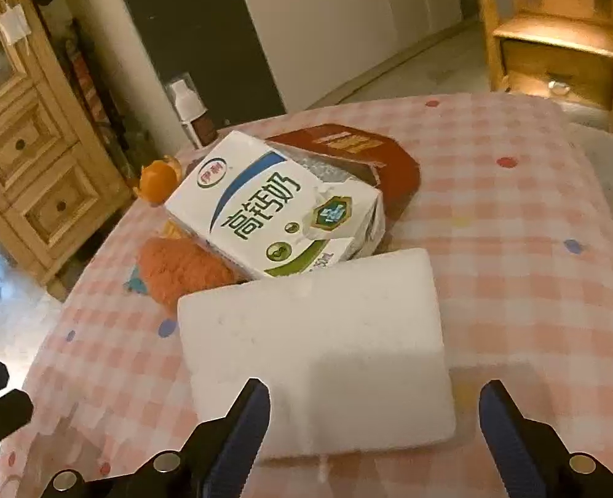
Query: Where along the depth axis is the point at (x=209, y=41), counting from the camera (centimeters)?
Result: About 102.8 centimeters
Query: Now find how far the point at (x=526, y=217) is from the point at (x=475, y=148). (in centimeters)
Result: About 8.8 centimeters
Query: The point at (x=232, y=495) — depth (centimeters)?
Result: About 7.6 centimeters
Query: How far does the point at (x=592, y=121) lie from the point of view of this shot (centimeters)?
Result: About 92.5 centimeters
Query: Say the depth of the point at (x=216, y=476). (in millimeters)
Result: About 72 millimeters
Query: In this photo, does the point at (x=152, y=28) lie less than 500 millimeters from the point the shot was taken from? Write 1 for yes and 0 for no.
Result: 0
